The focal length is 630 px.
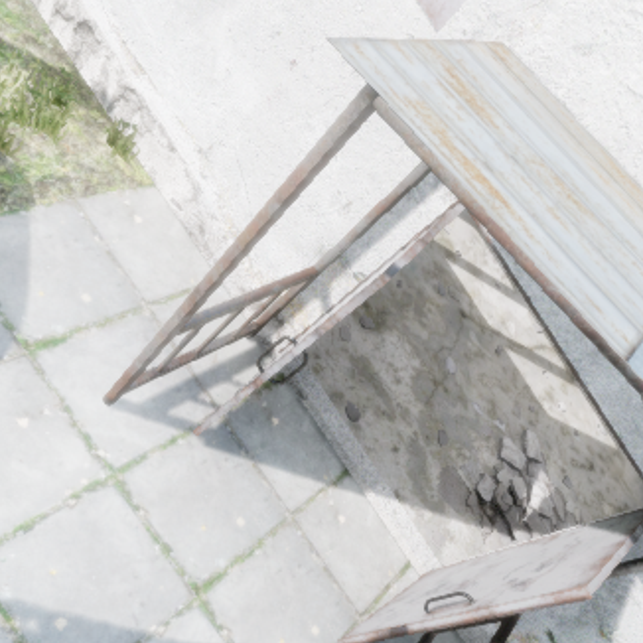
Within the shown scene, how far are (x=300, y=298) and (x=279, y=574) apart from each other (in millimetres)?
2165

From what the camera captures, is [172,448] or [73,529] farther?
[172,448]

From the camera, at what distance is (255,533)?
4.62 metres

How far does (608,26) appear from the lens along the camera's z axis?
3.33 m

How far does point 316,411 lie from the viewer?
17.9ft

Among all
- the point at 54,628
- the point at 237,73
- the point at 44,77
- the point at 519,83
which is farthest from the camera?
the point at 44,77

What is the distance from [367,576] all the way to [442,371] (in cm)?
254

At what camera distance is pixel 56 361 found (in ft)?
14.6

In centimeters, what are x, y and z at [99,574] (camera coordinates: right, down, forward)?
(-139, 161, 386)

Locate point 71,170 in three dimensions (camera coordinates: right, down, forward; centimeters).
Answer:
(-194, -112, 536)

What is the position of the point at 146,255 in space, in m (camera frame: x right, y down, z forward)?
(-1.39, -0.48, 5.36)

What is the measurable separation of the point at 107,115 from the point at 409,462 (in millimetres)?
4041

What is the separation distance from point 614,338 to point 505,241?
0.52 meters

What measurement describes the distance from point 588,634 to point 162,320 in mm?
4104

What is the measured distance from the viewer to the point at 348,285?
4829 mm

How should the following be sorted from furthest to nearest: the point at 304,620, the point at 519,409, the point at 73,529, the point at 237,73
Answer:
the point at 519,409, the point at 237,73, the point at 304,620, the point at 73,529

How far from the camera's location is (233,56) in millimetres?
4851

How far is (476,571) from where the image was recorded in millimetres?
4423

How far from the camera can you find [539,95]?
3.38 m

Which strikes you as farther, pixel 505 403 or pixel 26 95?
pixel 505 403

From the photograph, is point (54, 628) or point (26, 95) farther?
point (26, 95)

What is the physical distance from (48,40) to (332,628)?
5.40 metres

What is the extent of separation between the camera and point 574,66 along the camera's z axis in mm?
3468
